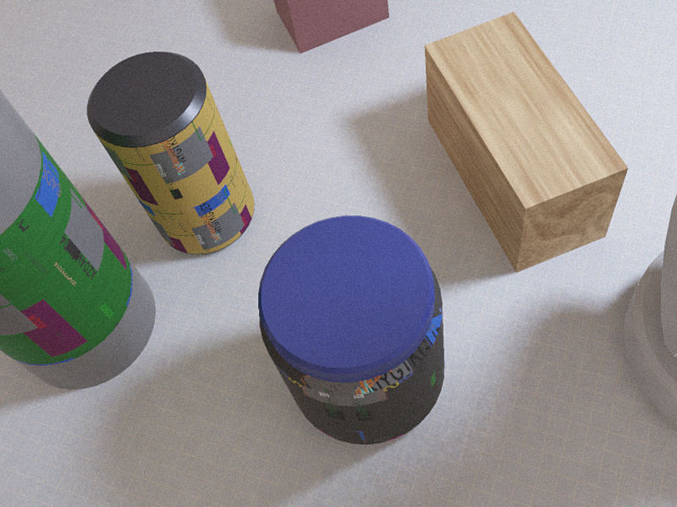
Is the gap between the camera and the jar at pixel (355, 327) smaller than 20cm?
no
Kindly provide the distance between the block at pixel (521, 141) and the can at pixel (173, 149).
18.8cm
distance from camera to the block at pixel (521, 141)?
42.2cm
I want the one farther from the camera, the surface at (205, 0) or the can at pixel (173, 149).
the surface at (205, 0)
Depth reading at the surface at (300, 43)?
56.6cm
